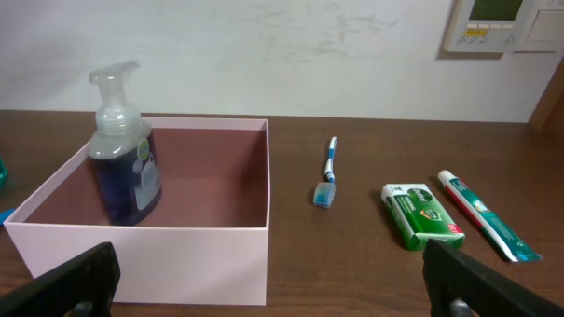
**From the point of view of a person staring straight into this camera, is the bottle seen at column 121, row 150 toward their right or left?
A. left
B. right**
B

**Counting sideways only, which of the toothpaste seen at column 517, row 252 or the bottle seen at column 121, row 150 sits farther from the right side of the frame?
A. the bottle
B. the toothpaste**
A

**I want a half-size crop that excludes the toothpaste seen at column 517, row 252. Which half do I discard, left or right?
A. left
B. right**
B

**Taking image rows numbered from the top, is the row of the toothpaste seen at column 517, row 252 minus the row of the bottle seen at column 121, row 150 positive or negative?
A. negative
B. positive**
B

**In top-left-origin pixel coordinates, would checking whether the y of the toothpaste seen at column 517, row 252 is below the y of the bottle seen at column 121, row 150 numerically return true?
A. no
B. yes**
A

